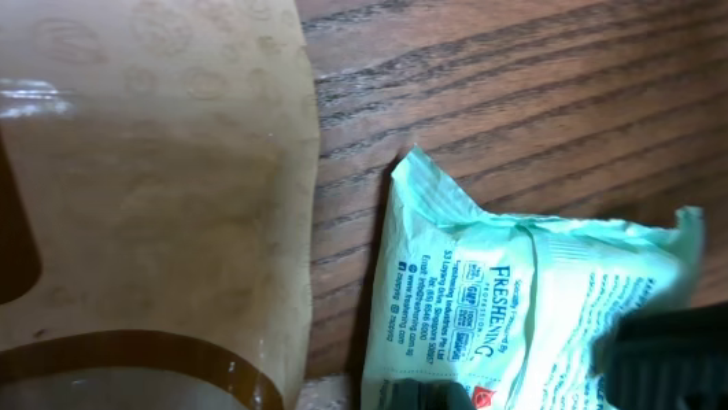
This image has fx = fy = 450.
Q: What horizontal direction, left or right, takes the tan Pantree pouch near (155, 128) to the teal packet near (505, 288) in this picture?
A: Right
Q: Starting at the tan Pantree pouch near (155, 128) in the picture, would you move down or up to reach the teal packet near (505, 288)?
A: Down
